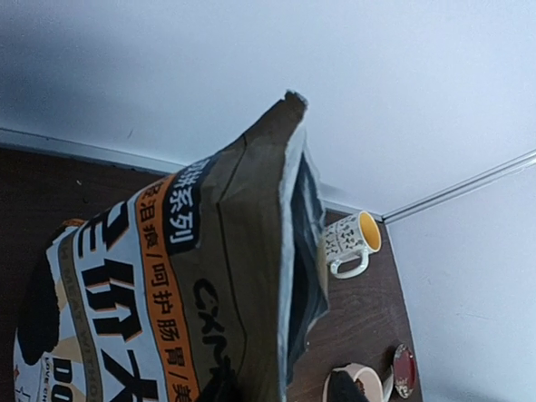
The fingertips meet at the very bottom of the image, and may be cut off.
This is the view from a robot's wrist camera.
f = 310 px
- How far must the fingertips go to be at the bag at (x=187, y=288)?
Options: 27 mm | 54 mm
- 54 mm
